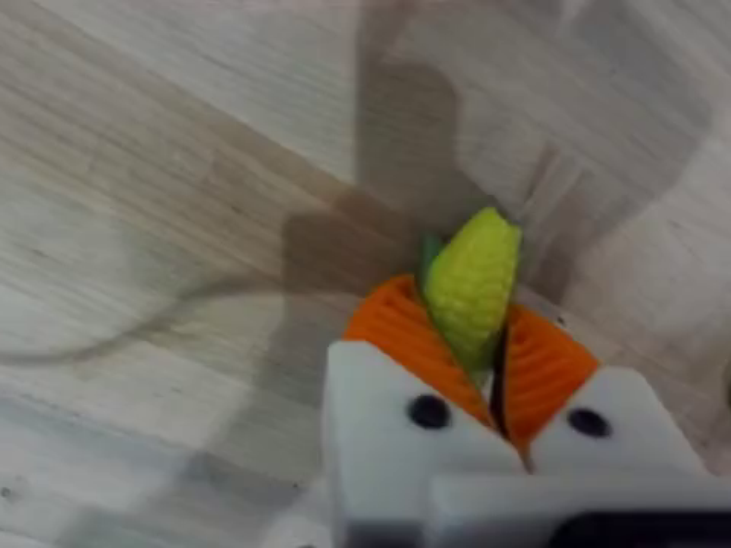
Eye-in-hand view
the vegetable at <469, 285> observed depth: 19 cm
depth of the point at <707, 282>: 23 cm
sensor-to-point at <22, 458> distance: 22 cm
